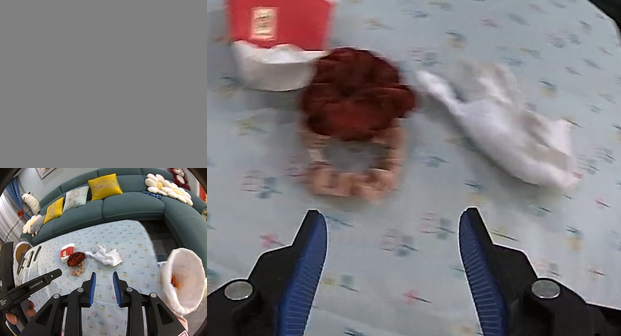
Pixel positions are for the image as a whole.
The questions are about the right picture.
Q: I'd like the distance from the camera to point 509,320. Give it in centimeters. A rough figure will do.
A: 8cm.
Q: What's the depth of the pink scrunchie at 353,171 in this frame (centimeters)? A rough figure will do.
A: 25cm.
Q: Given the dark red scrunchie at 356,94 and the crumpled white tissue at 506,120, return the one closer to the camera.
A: The dark red scrunchie.
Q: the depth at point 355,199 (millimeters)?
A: 247mm.
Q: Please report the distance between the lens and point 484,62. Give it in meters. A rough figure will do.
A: 0.32m.
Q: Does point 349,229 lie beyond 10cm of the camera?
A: Yes.
